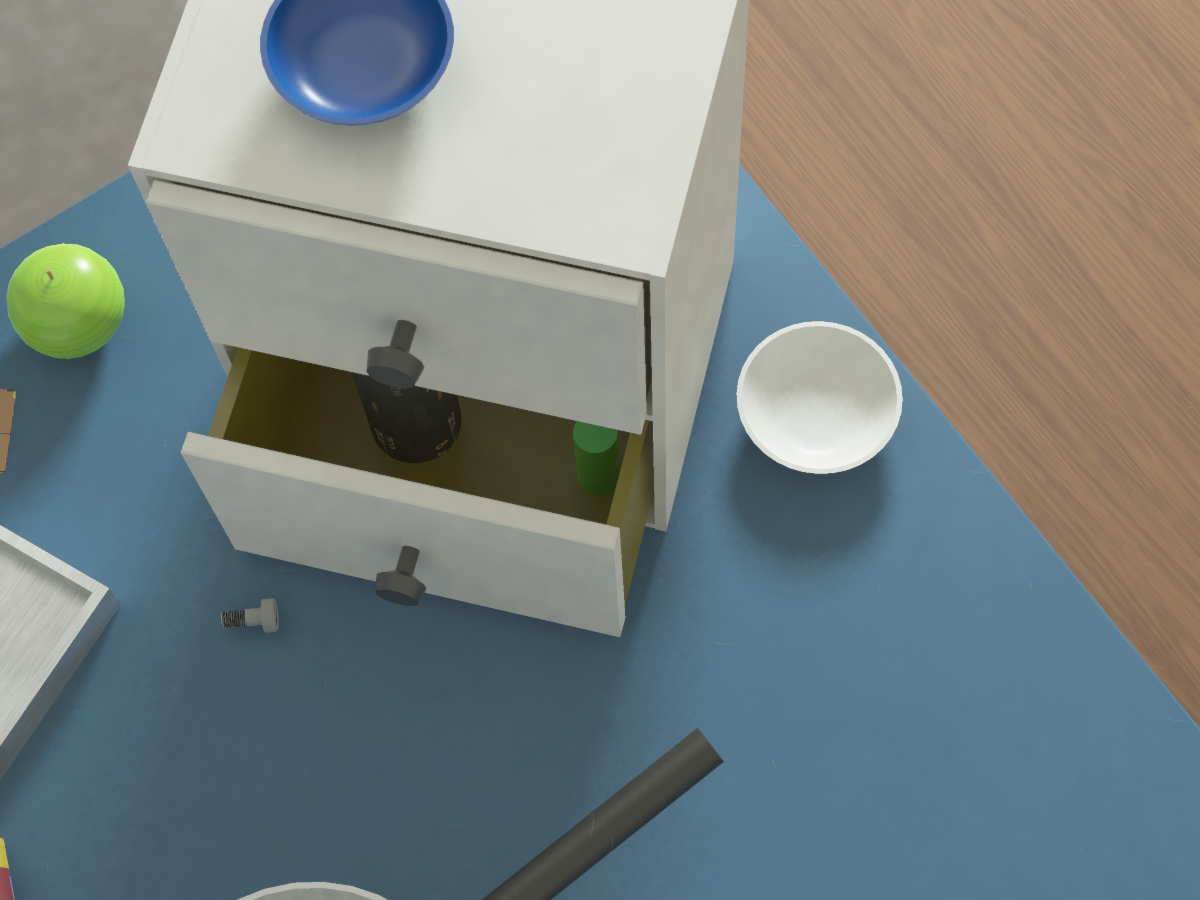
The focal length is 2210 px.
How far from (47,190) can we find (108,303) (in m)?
0.53

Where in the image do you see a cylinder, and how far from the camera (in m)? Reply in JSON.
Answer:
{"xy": [596, 457], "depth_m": 1.219}

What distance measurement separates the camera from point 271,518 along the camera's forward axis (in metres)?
1.20

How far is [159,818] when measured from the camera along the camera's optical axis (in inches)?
48.13

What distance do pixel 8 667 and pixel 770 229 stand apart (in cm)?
51.7

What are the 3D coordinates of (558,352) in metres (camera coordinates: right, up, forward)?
(-0.020, 0.046, 1.041)

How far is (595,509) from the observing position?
1.27 metres

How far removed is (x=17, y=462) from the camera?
1303mm

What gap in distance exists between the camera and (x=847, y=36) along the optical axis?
2.26m

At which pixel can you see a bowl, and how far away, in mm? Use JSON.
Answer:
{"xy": [819, 397], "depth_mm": 1299}

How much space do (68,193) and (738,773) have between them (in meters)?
0.86

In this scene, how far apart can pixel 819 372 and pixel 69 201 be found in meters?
0.77

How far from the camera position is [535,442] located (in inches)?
50.69

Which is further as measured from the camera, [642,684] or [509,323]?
[642,684]

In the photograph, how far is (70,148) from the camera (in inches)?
68.97

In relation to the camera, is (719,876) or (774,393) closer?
(719,876)

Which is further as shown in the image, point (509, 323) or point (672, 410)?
point (672, 410)

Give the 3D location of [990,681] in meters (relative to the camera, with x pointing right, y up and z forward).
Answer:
(0.219, -0.130, 1.237)

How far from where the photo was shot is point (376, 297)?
1.03m
